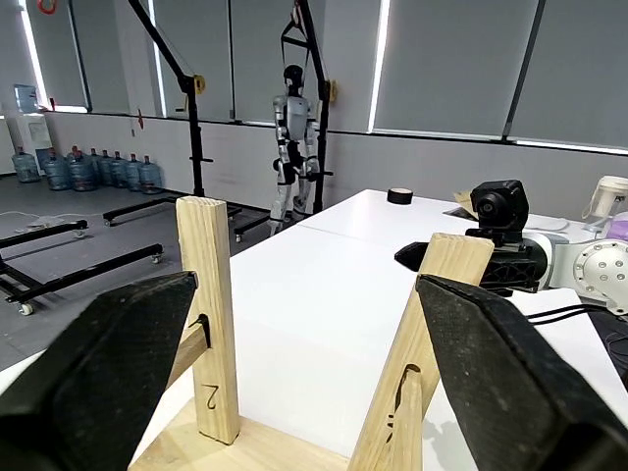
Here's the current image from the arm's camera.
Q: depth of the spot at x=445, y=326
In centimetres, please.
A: Approx. 8.0 centimetres
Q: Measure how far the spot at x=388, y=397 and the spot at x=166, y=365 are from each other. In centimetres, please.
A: Approx. 16.6 centimetres
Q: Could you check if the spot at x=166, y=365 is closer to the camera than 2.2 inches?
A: No
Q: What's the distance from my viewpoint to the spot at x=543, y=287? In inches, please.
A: Approx. 11.8 inches
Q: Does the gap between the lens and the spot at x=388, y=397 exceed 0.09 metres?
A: Yes
